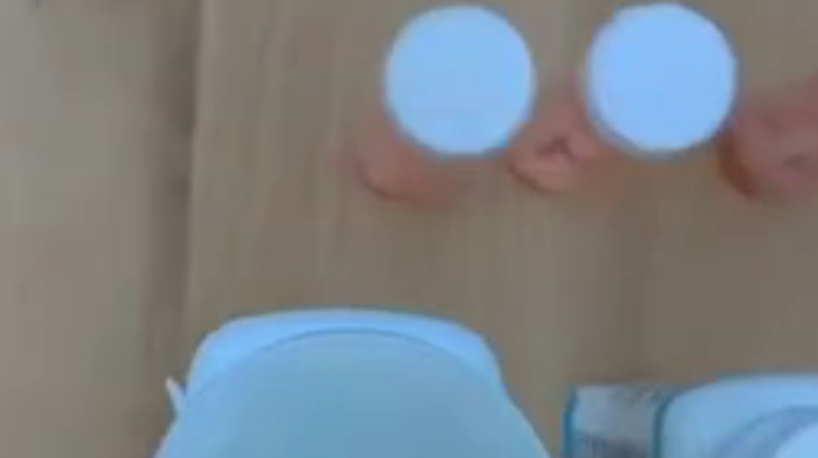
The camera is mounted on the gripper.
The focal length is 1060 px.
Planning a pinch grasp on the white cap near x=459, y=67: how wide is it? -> It measures about 2.7 centimetres.
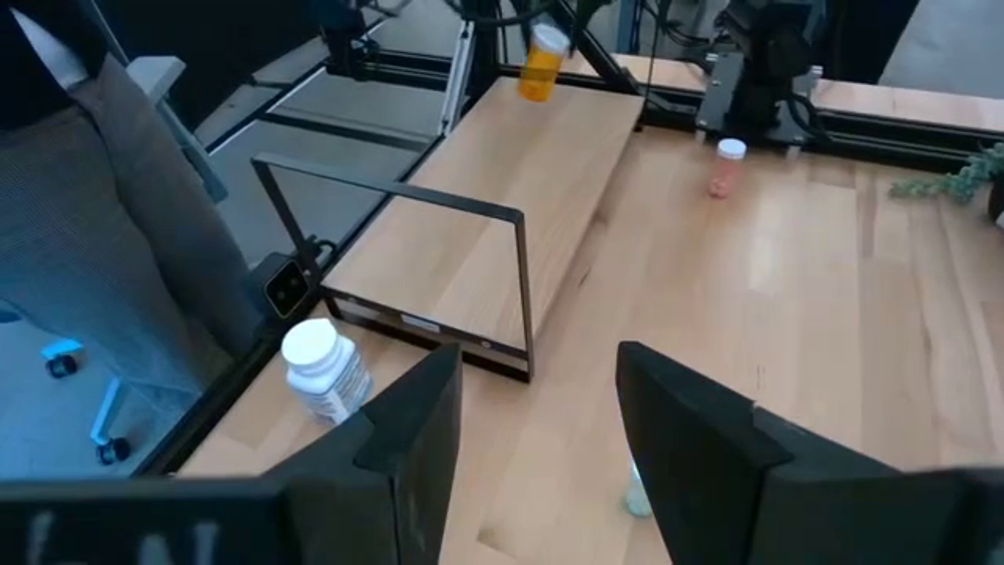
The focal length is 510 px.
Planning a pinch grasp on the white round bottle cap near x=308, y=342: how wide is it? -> It measures about 3.8 centimetres.
